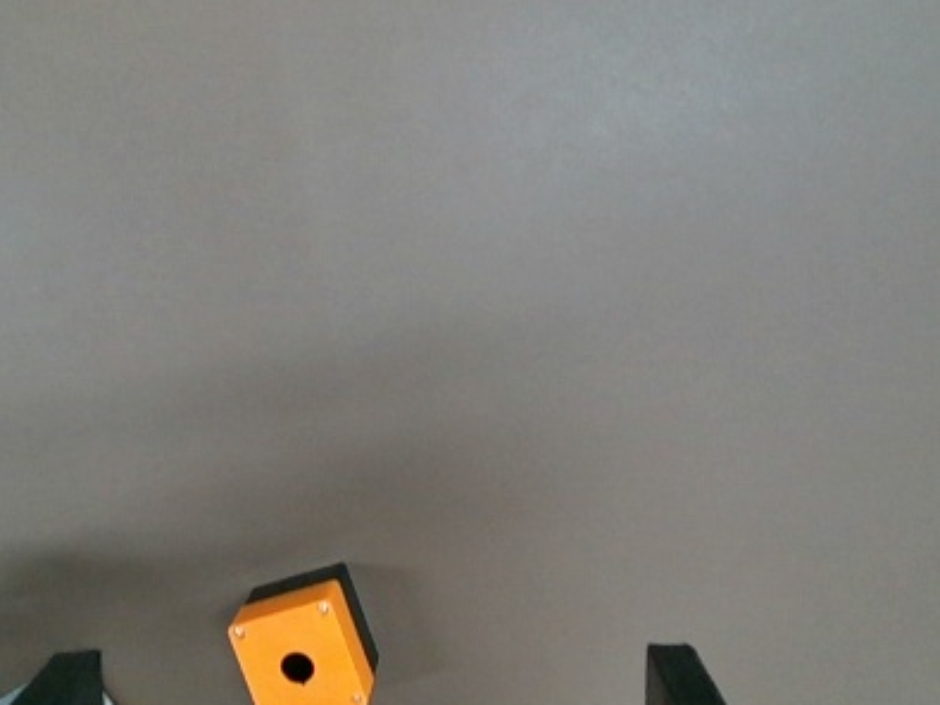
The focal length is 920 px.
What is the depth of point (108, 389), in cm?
64.5
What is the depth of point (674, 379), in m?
0.612
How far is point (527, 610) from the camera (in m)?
0.645
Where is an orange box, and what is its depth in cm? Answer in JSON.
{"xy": [305, 653], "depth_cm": 61.3}
